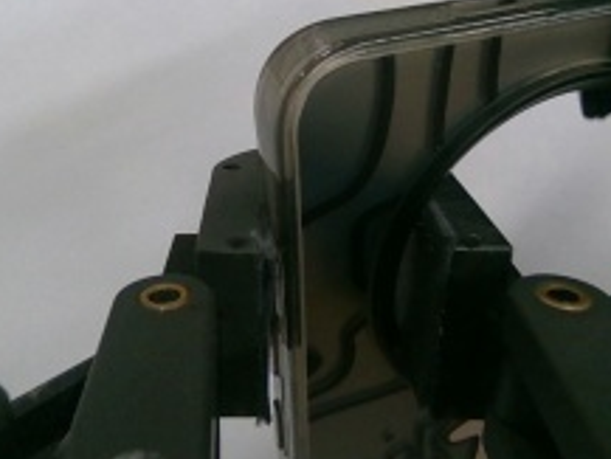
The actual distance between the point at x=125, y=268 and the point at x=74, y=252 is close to 1.9 centimetres.
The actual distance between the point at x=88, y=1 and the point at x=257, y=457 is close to 21.9 centimetres.
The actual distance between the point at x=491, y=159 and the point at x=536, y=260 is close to 6.2 centimetres.
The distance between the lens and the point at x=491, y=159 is 34.3 centimetres.
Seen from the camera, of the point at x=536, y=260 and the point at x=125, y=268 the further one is the point at x=536, y=260.
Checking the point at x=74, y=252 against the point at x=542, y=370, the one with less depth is the point at x=542, y=370.
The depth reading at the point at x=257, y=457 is 21.2 centimetres.
